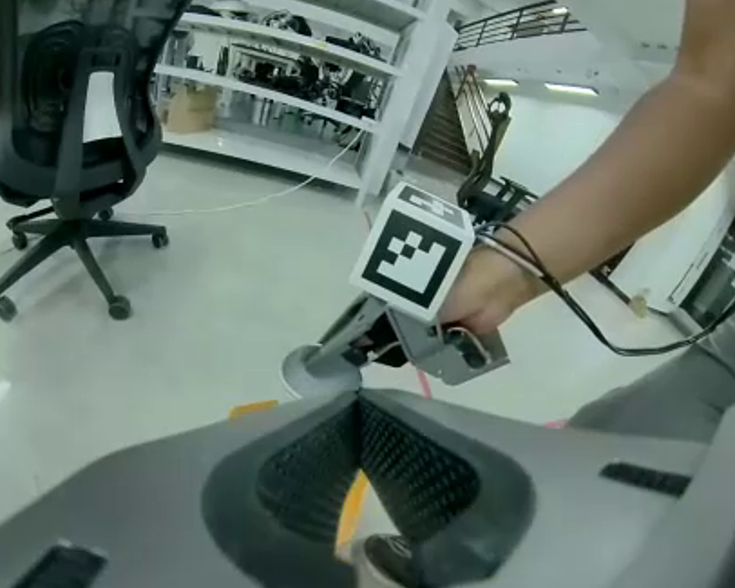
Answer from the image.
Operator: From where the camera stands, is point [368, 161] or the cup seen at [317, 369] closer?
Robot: cup seen at [317, 369]
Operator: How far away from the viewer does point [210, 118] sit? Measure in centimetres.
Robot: 179.7
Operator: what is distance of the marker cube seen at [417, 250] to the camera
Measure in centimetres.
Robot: 18.9
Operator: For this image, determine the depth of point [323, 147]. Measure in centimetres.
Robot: 247.7
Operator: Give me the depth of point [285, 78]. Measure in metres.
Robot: 1.547
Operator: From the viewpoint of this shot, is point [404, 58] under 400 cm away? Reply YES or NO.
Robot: YES
